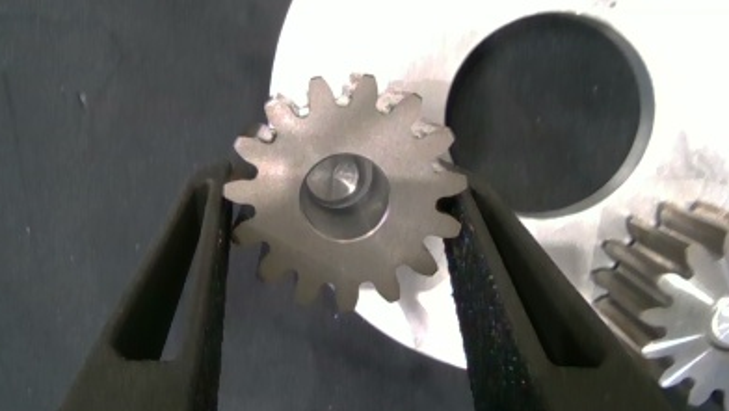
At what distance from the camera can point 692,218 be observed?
0.505 ft

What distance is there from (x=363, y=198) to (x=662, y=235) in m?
0.081

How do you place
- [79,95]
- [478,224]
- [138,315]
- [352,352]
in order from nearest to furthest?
[138,315] → [478,224] → [79,95] → [352,352]

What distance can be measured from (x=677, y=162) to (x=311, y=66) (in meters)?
0.097

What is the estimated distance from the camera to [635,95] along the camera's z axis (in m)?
0.168

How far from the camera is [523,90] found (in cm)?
16.5

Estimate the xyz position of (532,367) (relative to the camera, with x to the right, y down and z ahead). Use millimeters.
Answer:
(21, 21, 81)

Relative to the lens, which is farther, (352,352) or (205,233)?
(352,352)

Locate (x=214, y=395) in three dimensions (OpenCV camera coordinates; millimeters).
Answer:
(-22, 28, 88)

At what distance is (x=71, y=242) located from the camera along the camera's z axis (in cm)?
16.2

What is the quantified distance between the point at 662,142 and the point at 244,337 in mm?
123

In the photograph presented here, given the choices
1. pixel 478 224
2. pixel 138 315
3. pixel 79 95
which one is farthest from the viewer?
pixel 79 95

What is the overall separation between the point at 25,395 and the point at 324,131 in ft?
0.441

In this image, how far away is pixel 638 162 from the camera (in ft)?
0.545

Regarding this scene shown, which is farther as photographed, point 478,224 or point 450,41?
point 450,41

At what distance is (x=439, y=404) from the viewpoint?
0.180 metres

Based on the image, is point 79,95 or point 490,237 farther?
point 79,95

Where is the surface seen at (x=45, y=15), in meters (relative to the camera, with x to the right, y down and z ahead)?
(-0.085, -0.051, 0.150)

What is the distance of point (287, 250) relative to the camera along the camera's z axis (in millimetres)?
109

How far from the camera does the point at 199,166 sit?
0.526ft

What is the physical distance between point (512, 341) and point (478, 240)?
19 millimetres

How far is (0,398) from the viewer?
0.170 m

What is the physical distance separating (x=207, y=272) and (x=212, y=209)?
0.61 inches
